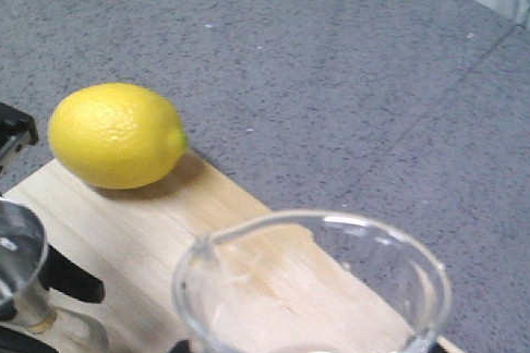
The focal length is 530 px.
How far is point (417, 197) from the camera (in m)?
0.40
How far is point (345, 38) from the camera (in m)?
0.48
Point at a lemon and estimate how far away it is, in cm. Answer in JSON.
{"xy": [115, 132], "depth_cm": 31.0}
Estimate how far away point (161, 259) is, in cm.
33.6
